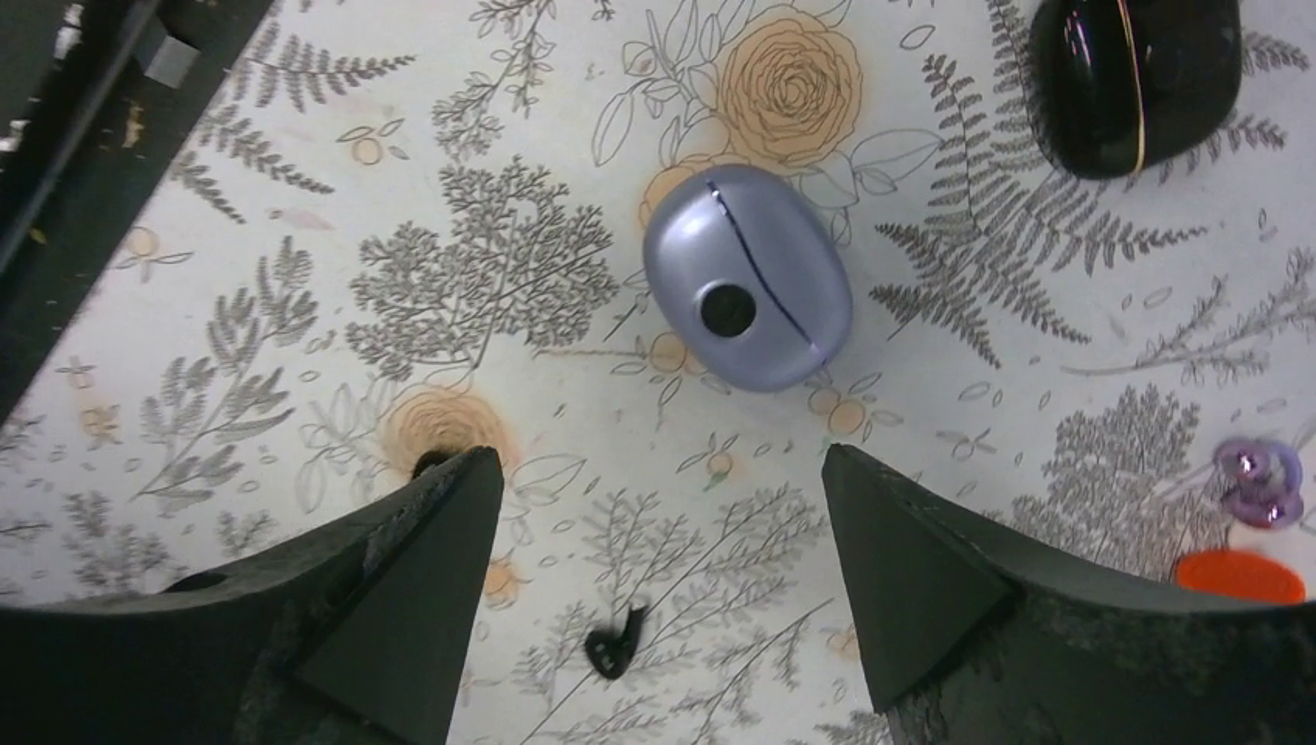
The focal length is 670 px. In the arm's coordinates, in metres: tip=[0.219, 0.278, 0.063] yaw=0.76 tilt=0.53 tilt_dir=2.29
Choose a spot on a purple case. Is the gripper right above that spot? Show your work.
Purple case: pixel (745, 277)
Where the gripper would land: (659, 371)
Error right in the image ≈ 0.022 m
Error up in the image ≈ 0.034 m
Image right, in the arm's axes = (cos(yaw), sin(yaw)) = (cos(0.76), sin(0.76)) = (0.725, 0.689)
Image up, in the arm's axes = (-sin(yaw), cos(yaw)) = (-0.689, 0.725)
Move = error right × image right + error up × image up = 0.022 × (0.725, 0.689) + 0.034 × (-0.689, 0.725) = (-0.007, 0.040) m
Goal = tip + move = (0.219, 0.278) + (-0.007, 0.040) = (0.212, 0.318) m
Distance to move = √((-0.007)² + 0.040²) = 0.041 m
Lined up (within 0.02 m)? 0.041 ≥ 0.02, so no
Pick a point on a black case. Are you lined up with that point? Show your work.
Black case: pixel (1133, 78)
Where the gripper would land: (659, 371)
Error right in the image ≈ 0.115 m
Error up in the image ≈ 0.080 m
Image right, in the arm's axes = (cos(yaw), sin(yaw)) = (cos(0.76), sin(0.76)) = (0.725, 0.689)
Image up, in the arm's axes = (-sin(yaw), cos(yaw)) = (-0.689, 0.725)
Move = error right × image right + error up × image up = 0.115 × (0.725, 0.689) + 0.080 × (-0.689, 0.725) = (0.028, 0.137) m
Goal = tip + move = (0.219, 0.278) + (0.028, 0.137) = (0.247, 0.415) m
Distance to move = √(0.028² + 0.137²) = 0.140 m
Lined up (within 0.02 m)? 0.140 ≥ 0.02, so no
